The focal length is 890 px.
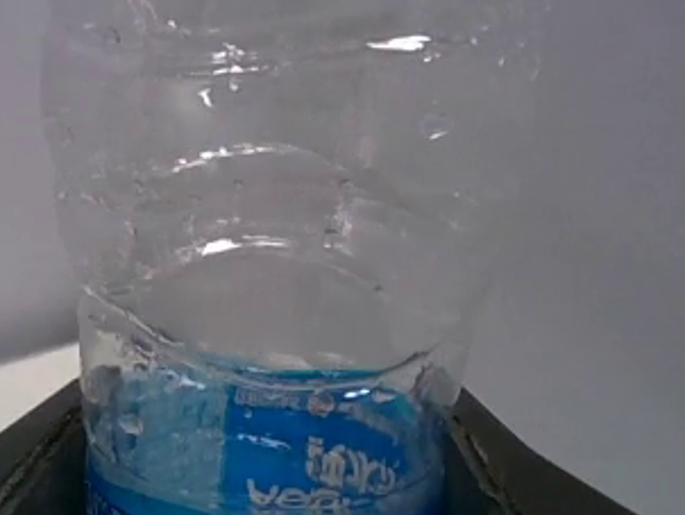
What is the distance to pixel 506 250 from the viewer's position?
0.582 meters

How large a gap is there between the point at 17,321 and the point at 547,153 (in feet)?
1.897

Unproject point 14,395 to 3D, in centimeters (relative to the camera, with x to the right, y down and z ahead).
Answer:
(-30.5, 12.9, 80.8)

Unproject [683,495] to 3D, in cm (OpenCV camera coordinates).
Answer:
(19.9, 14.0, 52.0)

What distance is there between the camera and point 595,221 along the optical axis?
53.2 cm

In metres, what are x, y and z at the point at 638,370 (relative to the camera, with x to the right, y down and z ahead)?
(0.174, 0.067, 0.529)

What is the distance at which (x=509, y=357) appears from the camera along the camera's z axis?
0.596 meters

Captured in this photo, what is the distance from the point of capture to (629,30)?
0.500 m

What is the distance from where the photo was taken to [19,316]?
0.884 metres

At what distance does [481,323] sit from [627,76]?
0.190 meters

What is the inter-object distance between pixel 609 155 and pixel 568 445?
0.189 meters

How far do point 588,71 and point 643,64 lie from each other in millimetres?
33

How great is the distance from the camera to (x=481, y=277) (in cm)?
59.4

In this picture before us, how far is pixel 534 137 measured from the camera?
0.554 meters

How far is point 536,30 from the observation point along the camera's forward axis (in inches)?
21.08

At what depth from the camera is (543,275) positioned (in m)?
0.566
